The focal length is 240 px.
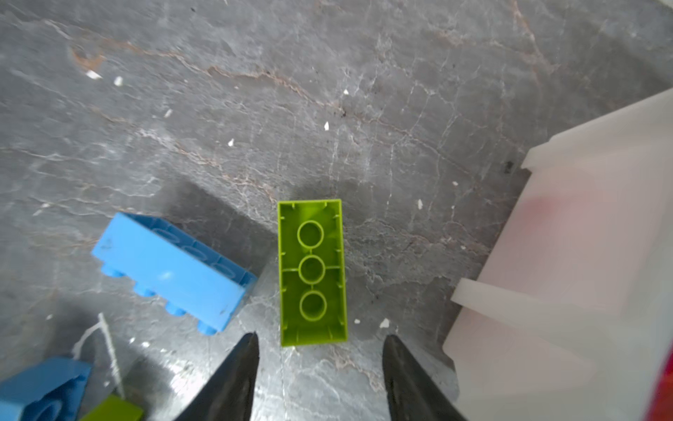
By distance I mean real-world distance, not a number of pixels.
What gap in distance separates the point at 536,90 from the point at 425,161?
93 millimetres

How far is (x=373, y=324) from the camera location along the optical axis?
136 mm

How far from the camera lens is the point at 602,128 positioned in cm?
11.5

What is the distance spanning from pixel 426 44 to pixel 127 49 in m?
0.184

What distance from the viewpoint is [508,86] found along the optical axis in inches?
6.18

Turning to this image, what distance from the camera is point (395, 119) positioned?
148mm

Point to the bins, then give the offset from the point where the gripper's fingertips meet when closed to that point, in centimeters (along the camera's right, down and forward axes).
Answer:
(564, 237), offset (10.9, -3.9, 1.0)

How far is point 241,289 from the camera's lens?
103 mm

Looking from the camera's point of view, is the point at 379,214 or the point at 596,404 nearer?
the point at 596,404

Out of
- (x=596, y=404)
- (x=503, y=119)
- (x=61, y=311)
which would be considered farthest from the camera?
(x=503, y=119)

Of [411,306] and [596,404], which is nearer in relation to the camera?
[596,404]

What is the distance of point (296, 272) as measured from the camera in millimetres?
117

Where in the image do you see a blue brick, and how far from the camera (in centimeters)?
(171, 269), 10.0 centimeters

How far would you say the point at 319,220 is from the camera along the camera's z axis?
11.9 centimetres

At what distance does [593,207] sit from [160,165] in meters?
0.212

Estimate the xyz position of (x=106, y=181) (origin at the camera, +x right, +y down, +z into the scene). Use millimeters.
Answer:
(-121, -15, 131)

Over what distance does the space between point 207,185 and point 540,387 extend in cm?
16.4

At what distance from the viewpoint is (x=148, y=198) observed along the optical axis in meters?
0.132

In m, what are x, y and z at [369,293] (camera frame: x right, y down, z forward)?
(0.027, 0.046, 0.137)

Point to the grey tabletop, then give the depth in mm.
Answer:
[364, 91], 148 mm
